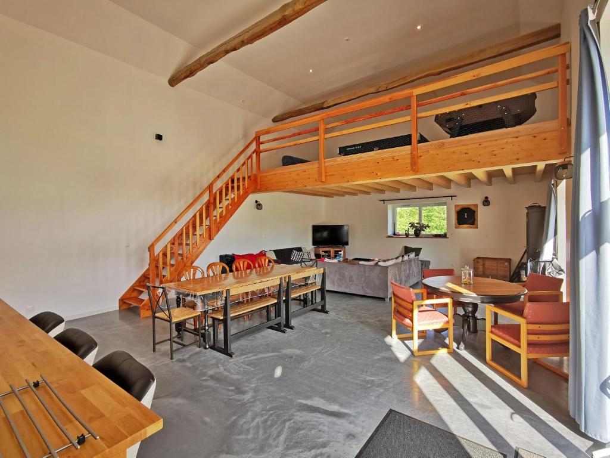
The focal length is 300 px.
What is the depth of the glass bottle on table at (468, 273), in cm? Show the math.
Endpoints: (466, 265), (467, 284)
Actual span ≈ 25.2 cm
Apparent span = sqrt((467 - 466)^2 + (284 - 265)^2) = 19 px
Depth = focal length * actual span / apparent span = 300 * 25.2 / 19 = 397.9 cm
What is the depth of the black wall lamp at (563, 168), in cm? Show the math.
Endpoints: (565, 158), (564, 180)
Actual span ≈ 22.5 cm
Apparent span = sqrt((565 - 564)^2 + (180 - 158)^2) = 22 px
Depth = focal length * actual span / apparent span = 300 * 22.5 / 22 = 306.8 cm
